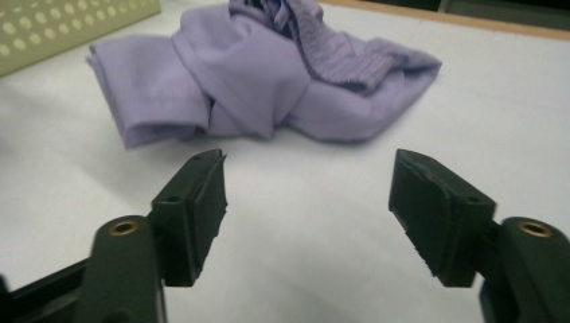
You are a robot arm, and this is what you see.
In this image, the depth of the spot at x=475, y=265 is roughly 7.2 centimetres.
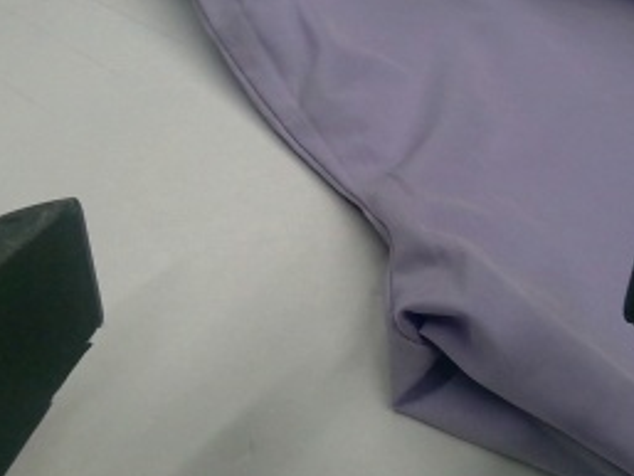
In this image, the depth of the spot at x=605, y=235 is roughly 15.8 centimetres.
